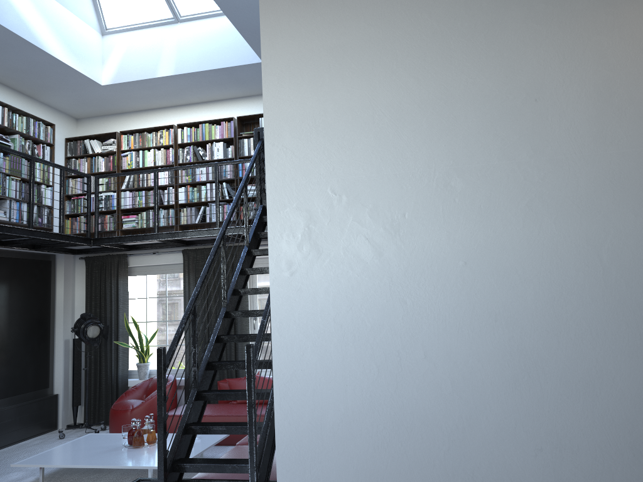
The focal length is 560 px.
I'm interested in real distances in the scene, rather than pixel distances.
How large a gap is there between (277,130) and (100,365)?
248 inches

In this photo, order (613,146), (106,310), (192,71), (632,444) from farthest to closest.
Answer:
(106,310), (192,71), (613,146), (632,444)

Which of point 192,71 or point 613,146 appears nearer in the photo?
point 613,146

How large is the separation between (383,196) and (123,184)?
242 inches

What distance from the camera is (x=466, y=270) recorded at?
2.57 meters

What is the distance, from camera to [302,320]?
271 centimetres

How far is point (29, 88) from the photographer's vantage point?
7.30m

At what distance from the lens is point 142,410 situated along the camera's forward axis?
6741 millimetres

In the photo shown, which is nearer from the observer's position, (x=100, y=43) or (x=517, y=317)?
(x=517, y=317)

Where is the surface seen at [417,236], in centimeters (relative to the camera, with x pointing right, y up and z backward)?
(45, -9, -264)

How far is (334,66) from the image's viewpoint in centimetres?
285

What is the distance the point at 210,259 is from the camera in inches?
163

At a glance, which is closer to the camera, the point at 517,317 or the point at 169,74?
the point at 517,317

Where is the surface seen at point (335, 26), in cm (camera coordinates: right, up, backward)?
(7, 100, -287)

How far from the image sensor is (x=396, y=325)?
2.61 meters

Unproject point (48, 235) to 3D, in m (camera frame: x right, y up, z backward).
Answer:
(-3.15, -0.20, -6.41)

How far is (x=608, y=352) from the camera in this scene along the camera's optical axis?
2.40 metres

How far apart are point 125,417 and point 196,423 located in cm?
362

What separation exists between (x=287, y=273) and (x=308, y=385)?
545 mm

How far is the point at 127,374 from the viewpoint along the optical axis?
7.78m

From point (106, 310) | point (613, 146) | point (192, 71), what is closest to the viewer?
point (613, 146)

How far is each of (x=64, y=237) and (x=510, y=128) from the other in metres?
5.72

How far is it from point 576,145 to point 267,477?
2520mm
